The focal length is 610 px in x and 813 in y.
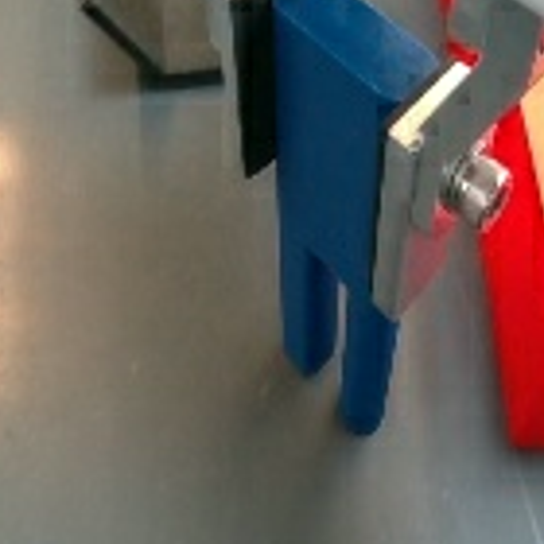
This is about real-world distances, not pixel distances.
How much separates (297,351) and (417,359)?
4.3cm

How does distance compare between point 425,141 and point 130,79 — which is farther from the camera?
point 130,79

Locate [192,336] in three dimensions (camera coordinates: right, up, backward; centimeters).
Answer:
(-2.7, -1.7, -21.2)

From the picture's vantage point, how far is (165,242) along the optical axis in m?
0.231

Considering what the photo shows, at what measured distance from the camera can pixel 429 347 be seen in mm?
208

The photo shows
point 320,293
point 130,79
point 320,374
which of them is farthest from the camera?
point 130,79

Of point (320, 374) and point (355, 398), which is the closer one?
point (355, 398)

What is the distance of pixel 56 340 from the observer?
0.211 m

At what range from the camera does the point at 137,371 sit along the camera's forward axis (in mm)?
205

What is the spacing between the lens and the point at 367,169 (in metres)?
0.131

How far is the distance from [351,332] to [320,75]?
0.060 meters

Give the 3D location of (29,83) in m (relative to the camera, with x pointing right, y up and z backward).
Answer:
(-0.105, 0.061, -0.272)

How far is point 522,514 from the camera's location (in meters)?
0.180

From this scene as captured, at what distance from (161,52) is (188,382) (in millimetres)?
120

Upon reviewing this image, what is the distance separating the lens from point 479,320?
213 mm

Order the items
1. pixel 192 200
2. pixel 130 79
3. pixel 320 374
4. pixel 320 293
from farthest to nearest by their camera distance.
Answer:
pixel 130 79, pixel 192 200, pixel 320 374, pixel 320 293

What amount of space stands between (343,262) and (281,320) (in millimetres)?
49

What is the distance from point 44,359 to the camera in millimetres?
208

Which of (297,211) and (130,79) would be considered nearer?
(297,211)

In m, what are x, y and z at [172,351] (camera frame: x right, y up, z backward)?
(-0.034, -0.021, -0.209)

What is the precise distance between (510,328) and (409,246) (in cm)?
8.4

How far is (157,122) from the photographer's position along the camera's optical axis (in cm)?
26.1

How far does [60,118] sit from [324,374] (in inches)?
5.61
